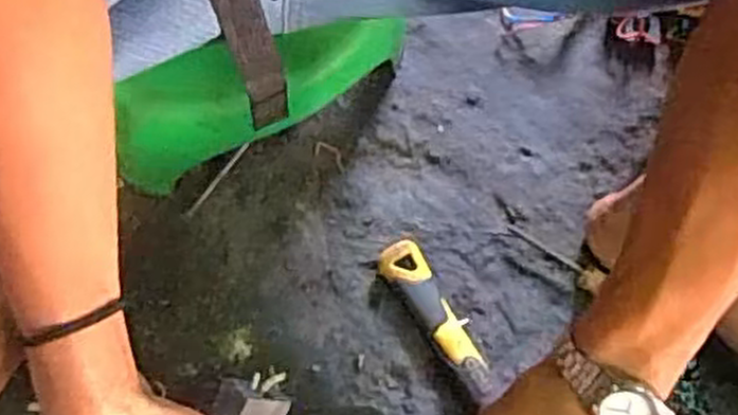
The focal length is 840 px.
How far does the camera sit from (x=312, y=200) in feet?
2.27

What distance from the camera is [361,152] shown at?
708 millimetres

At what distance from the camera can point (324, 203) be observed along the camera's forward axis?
0.69m

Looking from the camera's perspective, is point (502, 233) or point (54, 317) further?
point (502, 233)

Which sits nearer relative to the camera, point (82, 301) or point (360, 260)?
point (82, 301)

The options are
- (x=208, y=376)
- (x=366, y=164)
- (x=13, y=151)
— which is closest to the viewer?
(x=13, y=151)

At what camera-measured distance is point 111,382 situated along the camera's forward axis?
0.35 m

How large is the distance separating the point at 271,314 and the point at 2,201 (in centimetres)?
34.6

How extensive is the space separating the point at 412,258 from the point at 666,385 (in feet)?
0.89

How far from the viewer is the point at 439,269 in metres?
0.69

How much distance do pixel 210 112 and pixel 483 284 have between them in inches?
10.55

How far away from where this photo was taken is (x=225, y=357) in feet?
2.11

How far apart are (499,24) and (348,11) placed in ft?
1.08

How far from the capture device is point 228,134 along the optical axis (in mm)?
585

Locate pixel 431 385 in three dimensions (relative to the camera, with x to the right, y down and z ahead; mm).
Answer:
(48, 137, 656)

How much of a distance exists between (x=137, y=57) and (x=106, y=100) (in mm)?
61

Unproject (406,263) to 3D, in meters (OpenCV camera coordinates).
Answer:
(0.029, 0.044, 0.666)

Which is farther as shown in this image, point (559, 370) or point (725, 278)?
point (559, 370)

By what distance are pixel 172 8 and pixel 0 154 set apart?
118 millimetres

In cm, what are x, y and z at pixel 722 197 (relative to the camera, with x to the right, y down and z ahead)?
(14.5, -0.4, 35.0)

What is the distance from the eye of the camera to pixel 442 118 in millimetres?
715

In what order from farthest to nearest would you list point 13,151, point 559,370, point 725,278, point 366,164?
point 366,164 → point 559,370 → point 725,278 → point 13,151

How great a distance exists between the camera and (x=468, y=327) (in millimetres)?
668
